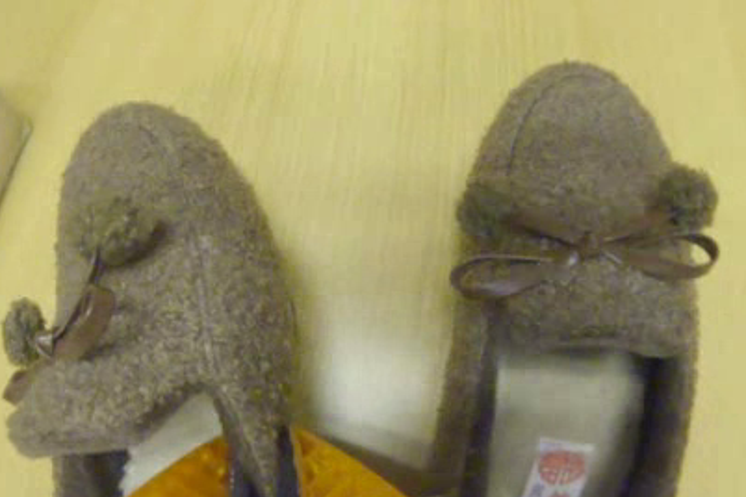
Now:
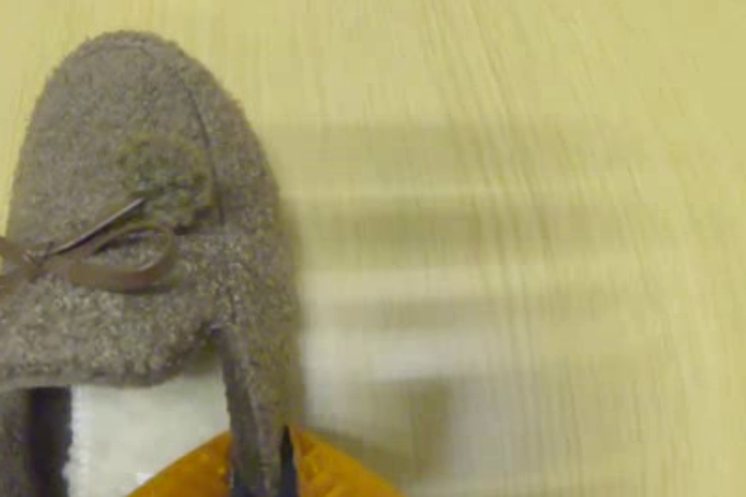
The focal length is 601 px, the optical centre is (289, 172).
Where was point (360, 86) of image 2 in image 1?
[705, 143]
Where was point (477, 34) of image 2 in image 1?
out of view
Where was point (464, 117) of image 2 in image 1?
out of view
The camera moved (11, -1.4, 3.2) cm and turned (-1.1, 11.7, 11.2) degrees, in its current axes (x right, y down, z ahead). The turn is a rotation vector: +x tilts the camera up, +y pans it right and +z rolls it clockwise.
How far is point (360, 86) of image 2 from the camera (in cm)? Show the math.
In image 1: (705, 143)
Lens distortion: too large to triangulate
Depth: about 23.4 cm
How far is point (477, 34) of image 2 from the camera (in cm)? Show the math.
In image 1: out of view, so can't triangulate
Depth: about 24.1 cm
